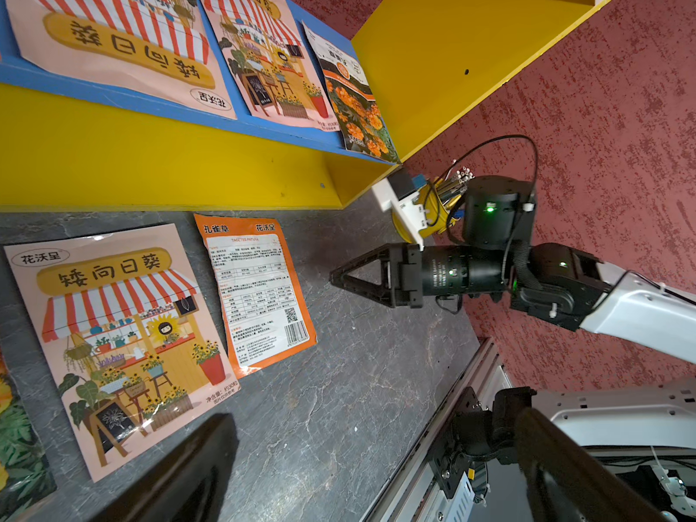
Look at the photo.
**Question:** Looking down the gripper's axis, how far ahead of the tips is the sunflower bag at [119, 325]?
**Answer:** Estimated 0.135 m.

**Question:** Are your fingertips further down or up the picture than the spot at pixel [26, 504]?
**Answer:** The fingertips are further up in the picture.

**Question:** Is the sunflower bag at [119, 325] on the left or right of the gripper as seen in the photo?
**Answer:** Pretty sure it's left.

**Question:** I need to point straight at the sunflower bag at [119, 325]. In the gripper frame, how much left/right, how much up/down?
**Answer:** Shift 0.216 m to the left and 0.071 m down.

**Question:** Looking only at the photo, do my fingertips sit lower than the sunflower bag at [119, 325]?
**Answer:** Yes.

